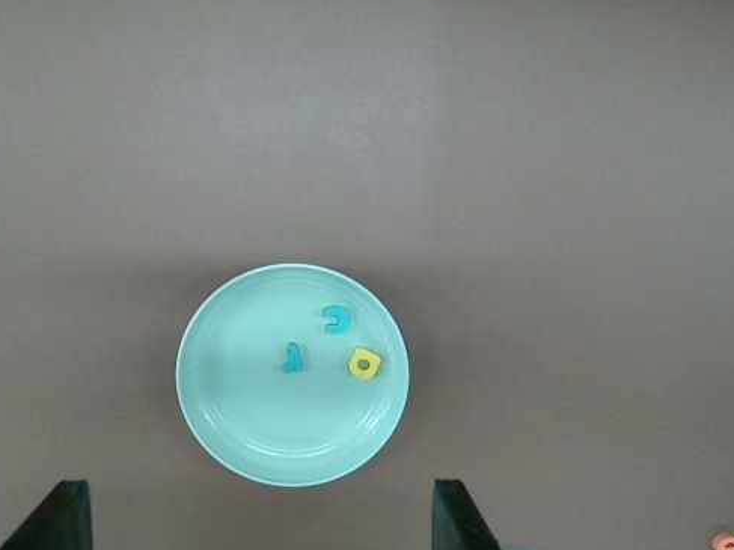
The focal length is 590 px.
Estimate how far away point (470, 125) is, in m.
0.49
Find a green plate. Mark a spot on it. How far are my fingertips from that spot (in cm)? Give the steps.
Where the fingertips would meet: pixel (263, 492), depth ~ 16.4 cm
Green plate: pixel (303, 427), depth ~ 52.0 cm
Ahead = object depth - fingertip depth = 52.0 - 16.4 = 35.6 cm
Right of the fingertips ~ 1.4 cm
Down from the fingertips ~ 7.6 cm
Distance = sqrt(ahead**2 + right**2 + down**2) = sqrt(35.6**2 + 1.4**2 + 7.6**2) = 36.4 cm
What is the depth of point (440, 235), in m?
0.50
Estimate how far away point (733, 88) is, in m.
0.48
